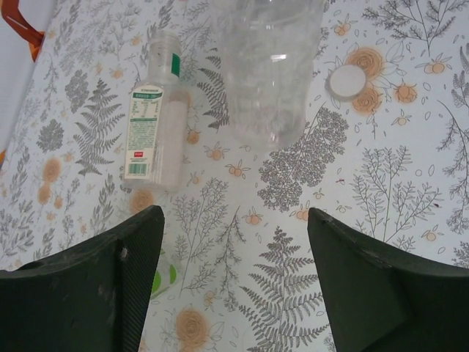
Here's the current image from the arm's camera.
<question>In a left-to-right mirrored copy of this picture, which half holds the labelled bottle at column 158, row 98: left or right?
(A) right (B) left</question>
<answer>(A)</answer>
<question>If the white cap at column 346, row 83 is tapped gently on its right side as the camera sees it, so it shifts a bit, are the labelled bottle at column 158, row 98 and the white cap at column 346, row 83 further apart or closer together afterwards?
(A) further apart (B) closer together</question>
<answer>(B)</answer>
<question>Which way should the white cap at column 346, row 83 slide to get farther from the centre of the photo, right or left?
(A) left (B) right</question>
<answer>(B)</answer>
